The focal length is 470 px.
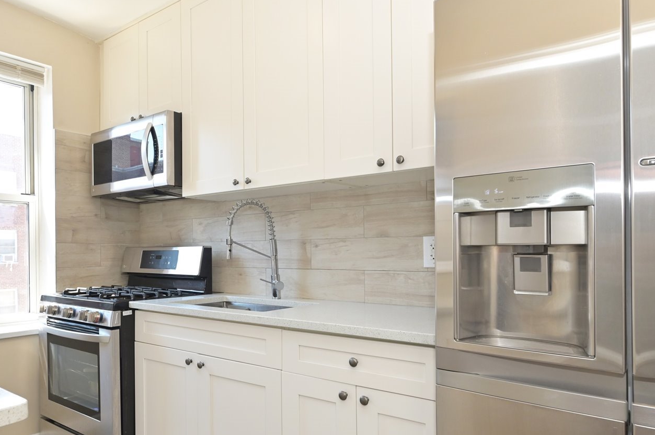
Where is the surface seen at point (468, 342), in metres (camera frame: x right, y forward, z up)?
(0.39, 1.33, -0.35)

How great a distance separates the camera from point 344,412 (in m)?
1.59

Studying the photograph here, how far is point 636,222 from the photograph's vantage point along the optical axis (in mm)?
1149

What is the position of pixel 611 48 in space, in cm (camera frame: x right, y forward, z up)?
(66, 121, 39)

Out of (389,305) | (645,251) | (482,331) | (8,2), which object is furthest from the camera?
(8,2)

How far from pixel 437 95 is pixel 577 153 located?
1.35 feet

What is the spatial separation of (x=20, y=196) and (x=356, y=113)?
2247 mm

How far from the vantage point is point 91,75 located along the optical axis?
314 cm

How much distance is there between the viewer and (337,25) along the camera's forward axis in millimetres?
2041

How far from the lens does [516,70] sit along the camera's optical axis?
1.32 metres

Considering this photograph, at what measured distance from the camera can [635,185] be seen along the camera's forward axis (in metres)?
1.15

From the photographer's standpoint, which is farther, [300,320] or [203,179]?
[203,179]

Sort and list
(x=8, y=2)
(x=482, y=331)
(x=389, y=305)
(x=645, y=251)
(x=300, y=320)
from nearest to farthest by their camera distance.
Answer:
(x=645, y=251), (x=482, y=331), (x=300, y=320), (x=389, y=305), (x=8, y=2)

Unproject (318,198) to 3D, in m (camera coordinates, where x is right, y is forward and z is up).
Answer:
(-0.06, 2.44, 0.09)

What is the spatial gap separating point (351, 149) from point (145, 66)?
165 centimetres

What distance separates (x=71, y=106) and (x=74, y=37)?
467 millimetres

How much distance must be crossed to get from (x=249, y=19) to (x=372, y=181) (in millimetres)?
1026

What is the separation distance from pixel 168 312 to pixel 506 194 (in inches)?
61.9

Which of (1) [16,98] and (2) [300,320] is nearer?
(2) [300,320]

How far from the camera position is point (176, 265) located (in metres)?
2.82

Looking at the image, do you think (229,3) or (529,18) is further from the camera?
(229,3)

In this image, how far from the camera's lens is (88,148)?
3.04 meters

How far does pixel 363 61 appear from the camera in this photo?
6.45 ft
